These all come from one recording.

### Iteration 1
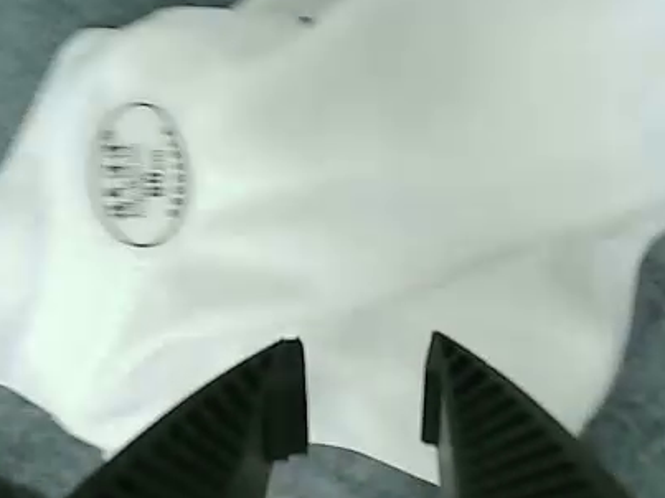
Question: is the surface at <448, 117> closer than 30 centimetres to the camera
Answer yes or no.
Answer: yes


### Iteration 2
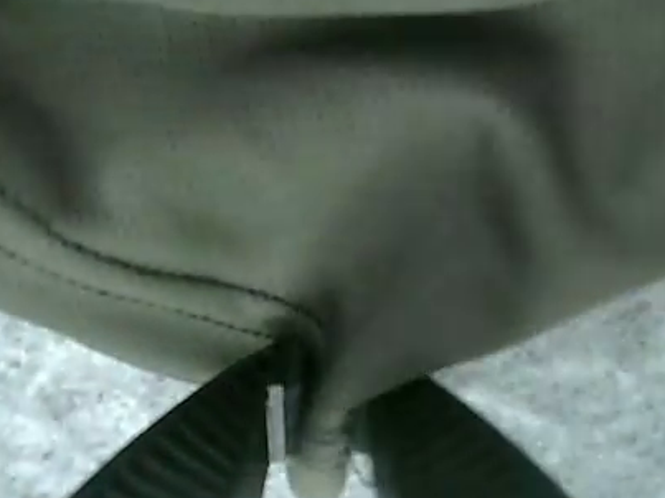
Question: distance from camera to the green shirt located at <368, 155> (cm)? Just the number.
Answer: 10

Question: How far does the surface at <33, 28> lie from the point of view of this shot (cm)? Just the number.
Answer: 9

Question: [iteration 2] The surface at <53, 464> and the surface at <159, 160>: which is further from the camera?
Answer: surface at <53, 464>


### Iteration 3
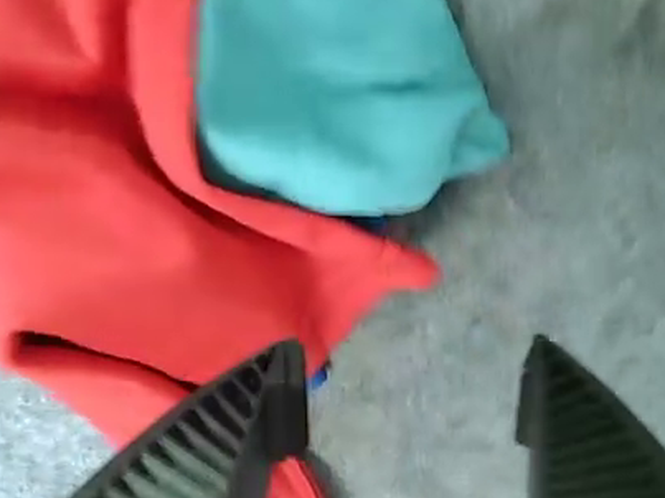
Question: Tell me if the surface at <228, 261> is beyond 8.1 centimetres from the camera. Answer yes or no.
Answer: yes

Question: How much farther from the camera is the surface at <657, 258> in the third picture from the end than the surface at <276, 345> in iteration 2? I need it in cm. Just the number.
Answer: 9


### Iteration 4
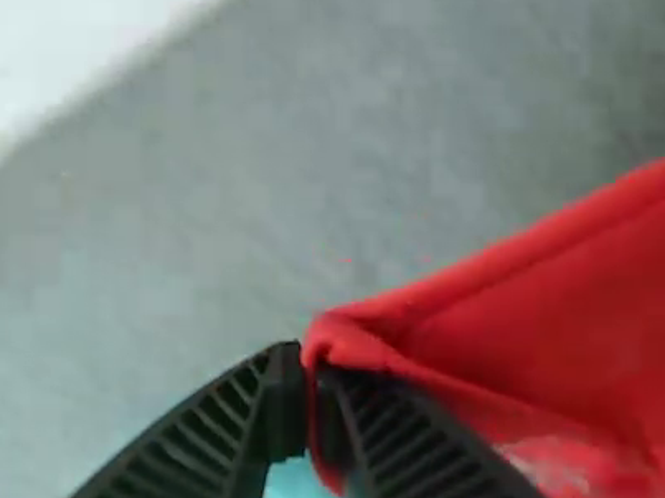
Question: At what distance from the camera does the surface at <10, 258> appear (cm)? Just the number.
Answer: 48

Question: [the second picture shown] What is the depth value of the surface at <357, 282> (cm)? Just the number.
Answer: 11

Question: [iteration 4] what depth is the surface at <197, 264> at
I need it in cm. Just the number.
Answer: 42

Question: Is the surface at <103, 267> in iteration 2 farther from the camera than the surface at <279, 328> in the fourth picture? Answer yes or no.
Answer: no

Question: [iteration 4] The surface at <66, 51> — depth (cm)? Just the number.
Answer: 46

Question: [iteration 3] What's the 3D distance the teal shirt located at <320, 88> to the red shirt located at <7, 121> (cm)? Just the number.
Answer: 8

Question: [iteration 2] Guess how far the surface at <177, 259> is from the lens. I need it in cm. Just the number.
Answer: 10

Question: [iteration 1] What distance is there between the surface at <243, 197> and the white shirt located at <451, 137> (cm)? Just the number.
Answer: 6

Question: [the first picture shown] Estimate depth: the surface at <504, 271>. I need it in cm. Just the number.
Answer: 20

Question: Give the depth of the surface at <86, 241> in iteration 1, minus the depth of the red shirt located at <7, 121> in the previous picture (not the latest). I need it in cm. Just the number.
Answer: 3

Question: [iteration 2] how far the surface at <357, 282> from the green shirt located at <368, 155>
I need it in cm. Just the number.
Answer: 2

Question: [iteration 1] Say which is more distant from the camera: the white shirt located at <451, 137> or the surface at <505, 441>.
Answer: white shirt located at <451, 137>

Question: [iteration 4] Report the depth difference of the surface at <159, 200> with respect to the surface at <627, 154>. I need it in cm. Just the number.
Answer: 11

